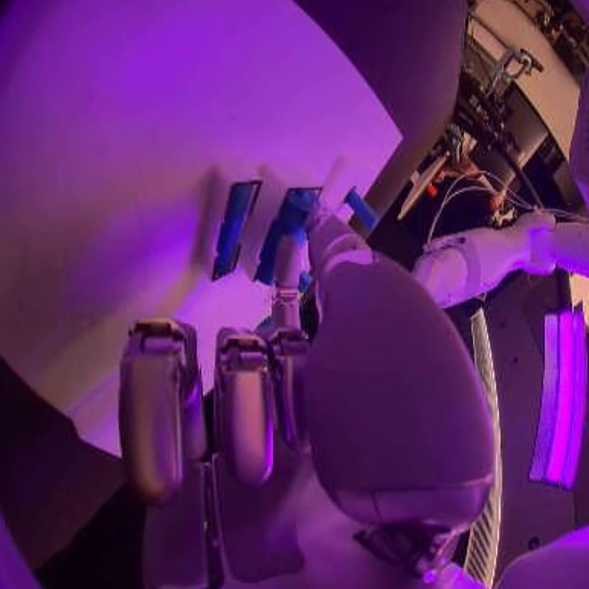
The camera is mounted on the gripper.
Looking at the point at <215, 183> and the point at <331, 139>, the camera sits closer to the point at <215, 183>.
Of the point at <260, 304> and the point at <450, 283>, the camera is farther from the point at <450, 283>.
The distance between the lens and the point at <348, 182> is 206 millimeters.
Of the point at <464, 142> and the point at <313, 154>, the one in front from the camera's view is the point at <313, 154>.
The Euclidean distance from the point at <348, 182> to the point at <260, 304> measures 150 millimeters.
